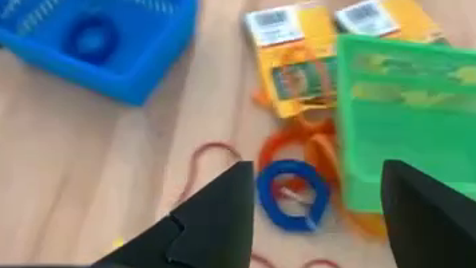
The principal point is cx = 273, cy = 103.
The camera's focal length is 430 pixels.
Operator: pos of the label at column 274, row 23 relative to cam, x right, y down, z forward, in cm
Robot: (-0.1, -6.9, 37.2)
